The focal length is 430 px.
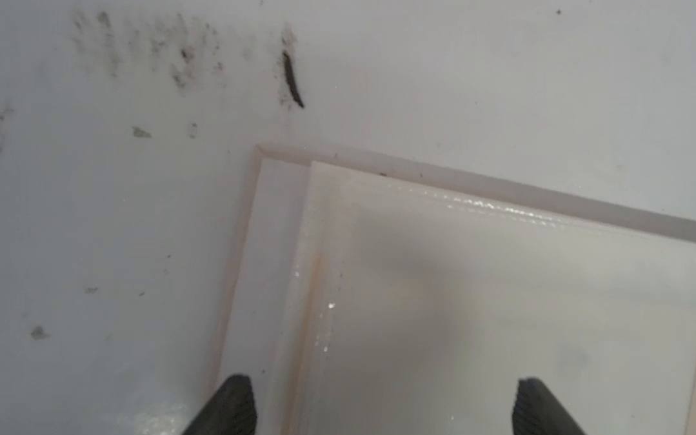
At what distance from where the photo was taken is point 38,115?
109mm

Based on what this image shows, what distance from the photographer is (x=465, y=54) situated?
11.7cm

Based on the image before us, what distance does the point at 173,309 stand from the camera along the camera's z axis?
11.7cm

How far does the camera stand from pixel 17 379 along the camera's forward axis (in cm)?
11.5

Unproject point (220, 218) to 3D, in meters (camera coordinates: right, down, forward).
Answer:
(-0.031, 0.000, 0.115)

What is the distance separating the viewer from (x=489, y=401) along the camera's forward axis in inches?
4.73

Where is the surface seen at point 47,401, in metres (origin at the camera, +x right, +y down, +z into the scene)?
(-0.069, 0.039, 0.116)

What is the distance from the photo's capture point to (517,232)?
0.383 feet

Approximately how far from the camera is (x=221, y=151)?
0.114 meters

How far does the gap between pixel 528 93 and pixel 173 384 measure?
0.120 metres

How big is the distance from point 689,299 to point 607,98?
0.198 ft

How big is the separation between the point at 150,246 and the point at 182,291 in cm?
1.3

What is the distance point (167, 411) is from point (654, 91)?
0.533ft

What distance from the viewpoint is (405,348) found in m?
0.117

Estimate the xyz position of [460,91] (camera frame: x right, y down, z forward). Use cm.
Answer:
(3.2, -3.4, 11.8)

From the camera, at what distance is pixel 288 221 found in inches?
4.51

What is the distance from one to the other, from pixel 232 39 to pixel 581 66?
0.331ft

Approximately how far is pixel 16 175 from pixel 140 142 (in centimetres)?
2.7
